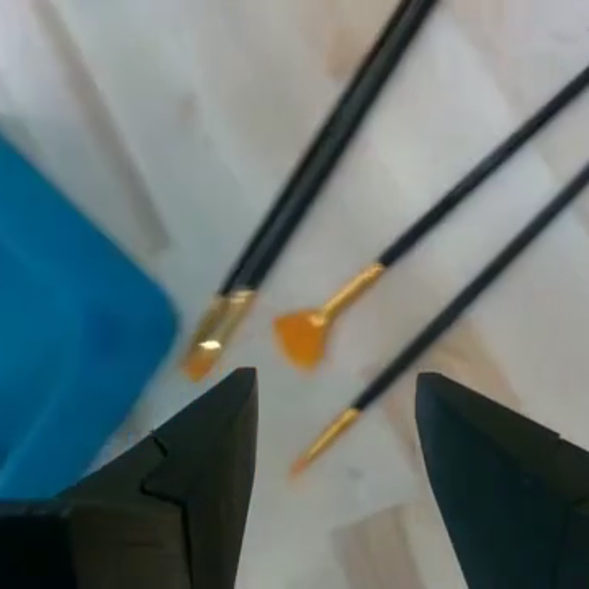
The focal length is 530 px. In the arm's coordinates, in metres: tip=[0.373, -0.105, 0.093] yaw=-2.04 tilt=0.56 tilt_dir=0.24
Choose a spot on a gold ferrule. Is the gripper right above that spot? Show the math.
Gold ferrule: at (359, 285)
Going straight down, the gripper lands at: (407, 369)
Offset right in the image ~ -0.015 m
Offset up in the image ~ 0.030 m
Image right, in the arm's axes = (cos(yaw), sin(yaw)) = (cos(-2.04), sin(-2.04)) = (-0.452, -0.892)
Image up, in the arm's axes = (-sin(yaw), cos(yaw)) = (0.892, -0.452)
Move = offset right * image right + offset up * image up = -0.015 * (-0.452, -0.892) + 0.030 * (0.892, -0.452) = (0.034, 0.000) m
New position = tip + move = (0.373, -0.105) + (0.034, 0.000) = (0.407, -0.105) m
Length of the move = sqrt(0.034**2 + 0.000**2) = 0.034 m
Lined up (within 0.02 m)? 0.034 >= 0.02, so no
